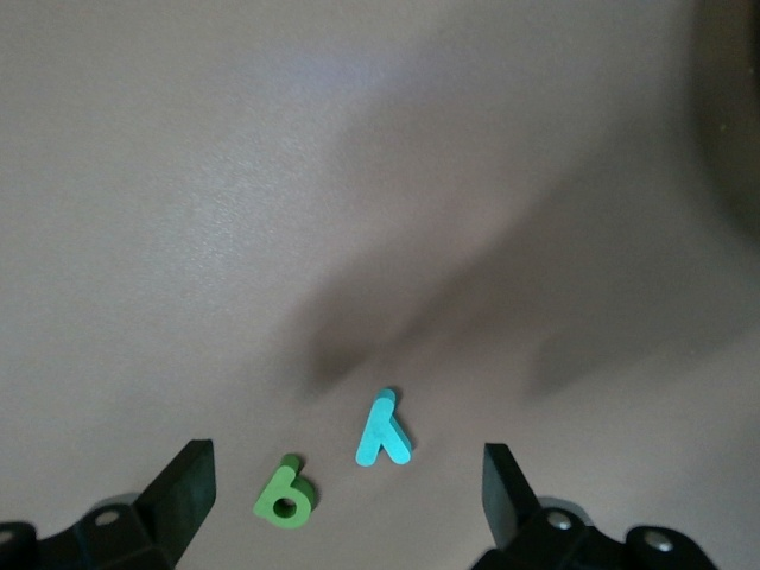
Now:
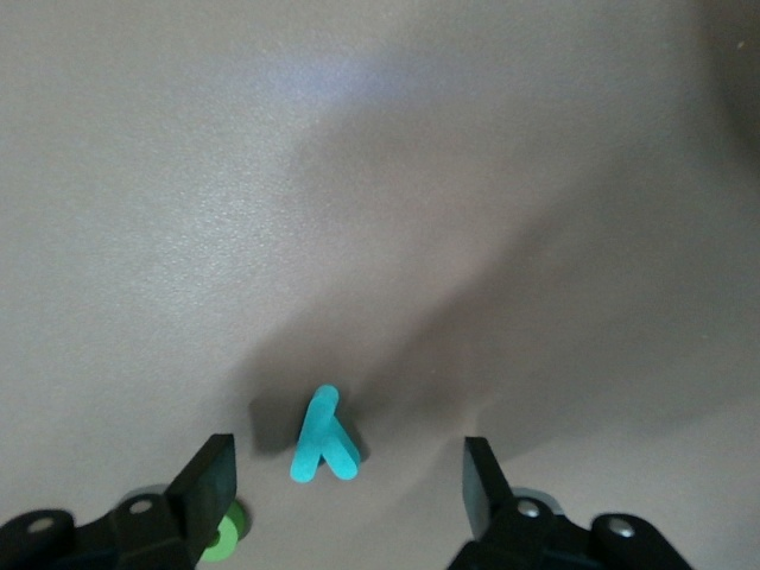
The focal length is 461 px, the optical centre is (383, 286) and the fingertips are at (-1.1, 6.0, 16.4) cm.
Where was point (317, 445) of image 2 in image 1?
[378, 437]
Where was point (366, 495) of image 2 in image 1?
[416, 476]
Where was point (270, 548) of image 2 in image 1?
[337, 519]
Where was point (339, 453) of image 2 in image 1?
[396, 443]
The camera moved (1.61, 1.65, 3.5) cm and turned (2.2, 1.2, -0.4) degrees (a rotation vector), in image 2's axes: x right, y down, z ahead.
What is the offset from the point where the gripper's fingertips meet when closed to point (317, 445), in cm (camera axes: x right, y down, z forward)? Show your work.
Same point in image 1: (378, 437)
Lens distortion: small
With the camera's turn undone = (378, 437) rotated by (-2.2, -1.2, 0.4) degrees = (367, 457)
Shift in x = 367 − 317 = 50 px
Pixels from centre = 367 − 383 = -16 px
Depth = (focal length × move right − pixels from centre × move ahead) / shift = (461 × 1.61 − (-16) × 3.5) / 50 = (742.21 − (-56)) / 50 = 798.21 / 50 = 16.0 cm
Right of the camera = (x − centre x) × depth / focal length = (317 − 383) × 16.0 / 461 = -2.3 cm
Down from the camera = (y − centre y) × depth / focal length = (445 − 286) × 16.0 / 461 = 5.5 cm
Offset = (right, down, depth) − fingertips = (-2.3, 5.5, 16.0) − (-1.1, 6.0, 16.4) = (-1.2, -0.5, -0.4) cm
Would closing now pinch that exact spot? yes
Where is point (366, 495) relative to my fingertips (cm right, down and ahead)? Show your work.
Same point in image 1: (416, 476)
Lens distortion: small
With the camera's turn undone = (416, 476) rotated by (-2.2, -1.2, 0.4) degrees = (405, 497)
Shift in x = 405 − 366 = 39 px
Pixels from centre = 405 − 383 = 22 px
Depth = (focal length × move right − pixels from centre × move ahead) / shift = (461 × 1.61 − 22 × 3.5) / 39 = (742.21 − 77) / 39 = 665.21 / 39 = 17.1 cm
Right of the camera = (x − centre x) × depth / focal length = (366 − 383) × 17.1 / 461 = -0.6 cm
Down from the camera = (y − centre y) × depth / focal length = (495 − 286) × 17.1 / 461 = 7.8 cm
Offset = (right, down, depth) − fingertips = (-0.6, 7.8, 17.1) − (-1.1, 6.0, 16.4) = (0.5, 1.8, 0.7) cm
Would closing now pinch that exact spot? no
